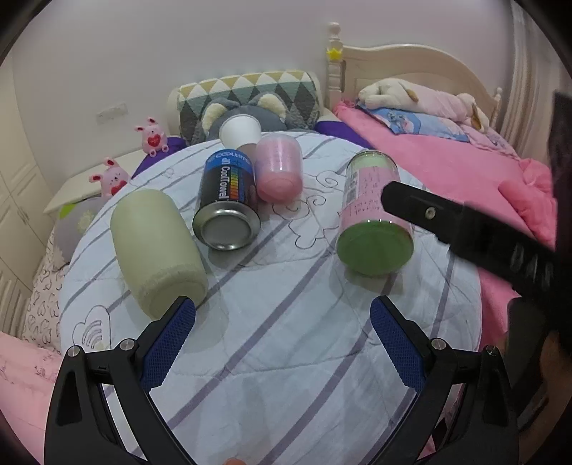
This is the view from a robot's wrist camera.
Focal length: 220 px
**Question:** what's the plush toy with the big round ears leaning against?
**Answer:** a zigzag patterned cushion

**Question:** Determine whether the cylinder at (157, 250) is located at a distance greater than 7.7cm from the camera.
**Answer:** yep

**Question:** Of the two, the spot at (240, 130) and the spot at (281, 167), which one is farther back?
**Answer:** spot at (240, 130)

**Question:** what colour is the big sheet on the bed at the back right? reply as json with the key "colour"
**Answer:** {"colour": "pink"}

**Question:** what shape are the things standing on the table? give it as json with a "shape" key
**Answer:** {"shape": "cylinder"}

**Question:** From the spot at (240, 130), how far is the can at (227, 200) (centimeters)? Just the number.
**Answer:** 18.2

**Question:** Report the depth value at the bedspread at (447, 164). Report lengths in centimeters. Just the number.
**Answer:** 63.4

